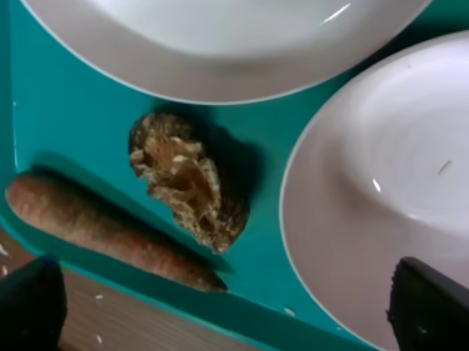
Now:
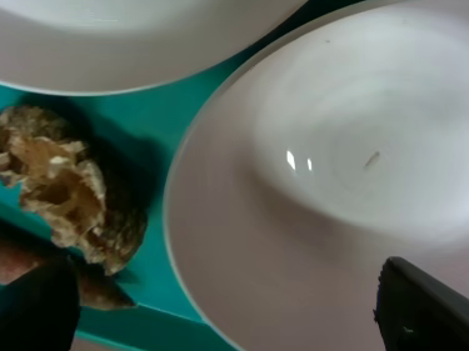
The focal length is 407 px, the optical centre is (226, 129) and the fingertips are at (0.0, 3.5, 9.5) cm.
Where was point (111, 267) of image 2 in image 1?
[219, 247]
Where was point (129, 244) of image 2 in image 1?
[237, 227]
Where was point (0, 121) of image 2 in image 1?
[143, 124]
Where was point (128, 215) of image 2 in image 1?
[237, 203]
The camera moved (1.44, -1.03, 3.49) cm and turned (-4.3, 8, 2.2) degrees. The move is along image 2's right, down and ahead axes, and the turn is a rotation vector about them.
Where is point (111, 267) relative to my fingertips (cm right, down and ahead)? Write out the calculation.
Same point in image 1: (219, 247)
Lens distortion: small
With the camera's turn undone = (219, 247) rotated by (4.3, -8, -2.2) degrees = (166, 217)
Parallax in x = 166 - 111 = 55 px
Pixels from centre = 166 - 226 = -60 px
Depth = (focal length * move right - pixels from centre * move ahead) / parallax = (407 * 1.44 - (-60) * 3.49) / 55 = (586.08 - (-209.4)) / 55 = 795.48 / 55 = 14.5 cm
Right of the camera = (x - centre x) * depth / focal length = (111 - 226) * 14.5 / 407 = -4.1 cm
Down from the camera = (y - centre y) * depth / focal length = (267 - 129) * 14.5 / 407 = 4.9 cm
Offset = (right, down, depth) - fingertips = (-4.1, 4.9, 14.5) - (0.0, 3.5, 9.5) = (-4.1, 1.4, 5.0) cm
Between the fingers? no
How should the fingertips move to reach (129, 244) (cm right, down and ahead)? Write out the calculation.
Same point in image 1: (237, 227)
Lens distortion: small
With the camera's turn undone = (237, 227) rotated by (4.3, -8, -2.2) degrees = (183, 196)
Parallax in x = 183 - 129 = 54 px
Pixels from centre = 183 - 226 = -43 px
Depth = (focal length * move right - pixels from centre * move ahead) / parallax = (407 * 1.44 - (-43) * 3.49) / 54 = (586.08 - (-150.07)) / 54 = 736.15 / 54 = 13.6 cm
Right of the camera = (x - centre x) * depth / focal length = (129 - 226) * 13.6 / 407 = -3.2 cm
Down from the camera = (y - centre y) * depth / focal length = (244 - 129) * 13.6 / 407 = 3.8 cm
Offset = (right, down, depth) - fingertips = (-3.2, 3.8, 13.6) - (0.0, 3.5, 9.5) = (-3.2, 0.3, 4.1) cm
Between the fingers? no
